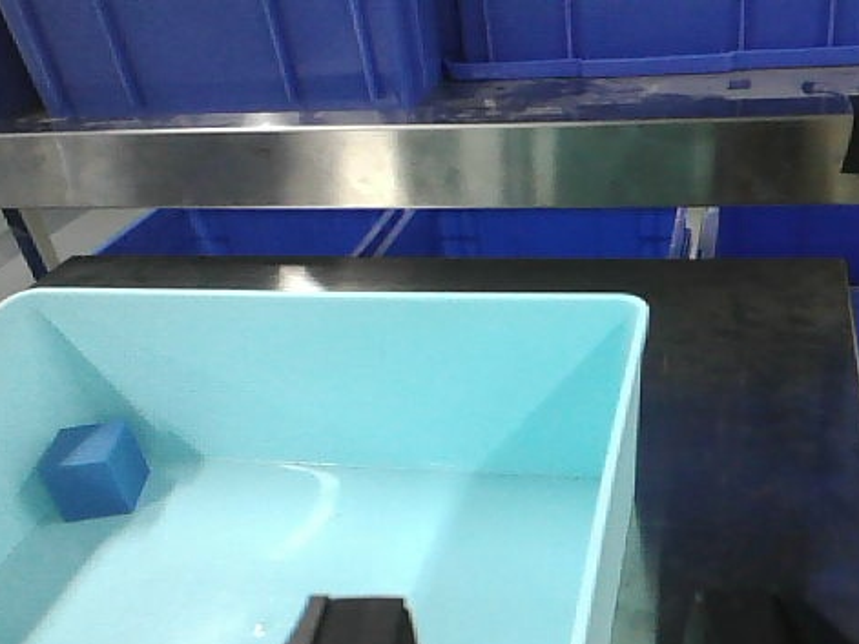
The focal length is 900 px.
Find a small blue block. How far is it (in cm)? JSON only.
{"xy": [95, 469], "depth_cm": 44.4}
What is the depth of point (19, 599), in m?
0.42
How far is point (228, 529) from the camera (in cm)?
44.7
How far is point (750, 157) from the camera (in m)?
0.58
